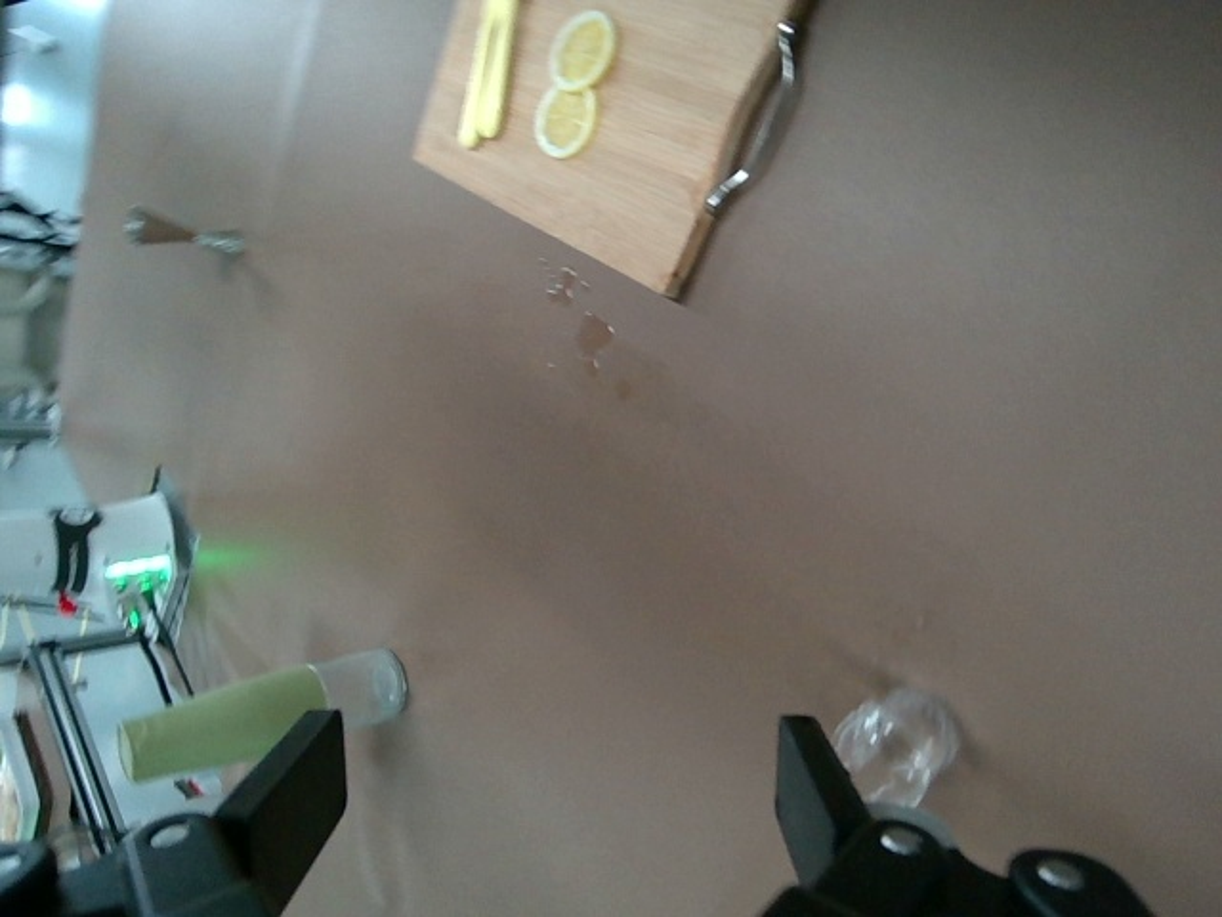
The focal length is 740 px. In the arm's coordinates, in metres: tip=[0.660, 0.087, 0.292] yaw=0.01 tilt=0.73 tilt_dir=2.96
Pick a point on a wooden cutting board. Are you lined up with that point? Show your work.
Wooden cutting board: pixel (694, 67)
Going straight down, the gripper lands at: (962, 573)
Error right in the image ≈ -0.152 m
Error up in the image ≈ 0.318 m
Image right, in the arm's axes = (cos(yaw), sin(yaw)) = (cos(0.01), sin(0.01)) = (1.000, 0.010)
Image up, in the arm's axes = (-sin(yaw), cos(yaw)) = (-0.010, 1.000)
Move = error right · image right + error up · image up = -0.152 · (1.000, 0.010) + 0.318 · (-0.010, 1.000) = (-0.155, 0.316) m
New position = tip + move = (0.660, 0.087) + (-0.155, 0.316) = (0.505, 0.403) m
Distance to move = √((-0.155)² + 0.316²) = 0.352 m
Lined up (within 0.02 m)? 0.352 ≥ 0.02, so no
